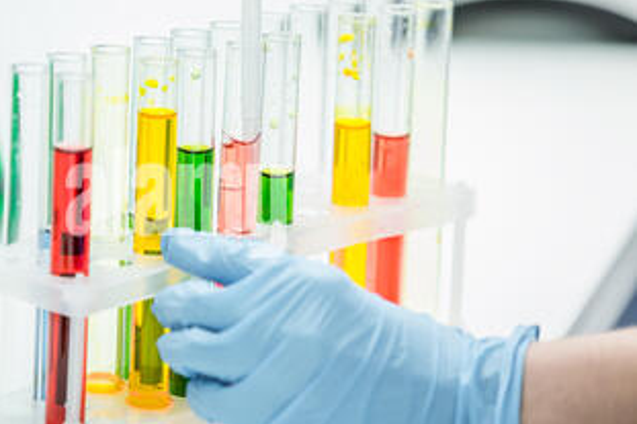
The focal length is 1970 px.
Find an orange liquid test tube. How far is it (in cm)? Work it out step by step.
Pixel: (392, 140)
Edges: (384, 298), (396, 5)
Size in pixels = sqrt((396 - 384)^2 + (298 - 5)^2) = 293 px
True size: about 13.8 cm
Distance from the camera = focal length * true size / size in pixels = 1970 * 13.8 / 293 = 92.8 cm
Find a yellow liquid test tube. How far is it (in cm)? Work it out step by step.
Pixel: (152, 218)
Edges: (148, 406), (156, 58)
Size in pixels = sqrt((156 - 148)^2 + (406 - 58)^2) = 348 px
True size: about 15.1 cm
Distance from the camera = focal length * true size / size in pixels = 1970 * 15.1 / 348 = 85.5 cm
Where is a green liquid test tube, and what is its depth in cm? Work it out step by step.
Pixel: (195, 150)
Edges: (183, 396), (195, 48)
Size in pixels = sqrt((195 - 183)^2 + (396 - 48)^2) = 348 px
True size: about 15.2 cm
Distance from the camera = focal length * true size / size in pixels = 1970 * 15.2 / 348 = 86.0 cm
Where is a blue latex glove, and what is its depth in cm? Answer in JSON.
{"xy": [334, 365], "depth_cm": 80.7}
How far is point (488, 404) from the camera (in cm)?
82.5
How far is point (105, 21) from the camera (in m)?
1.210
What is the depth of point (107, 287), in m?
0.810
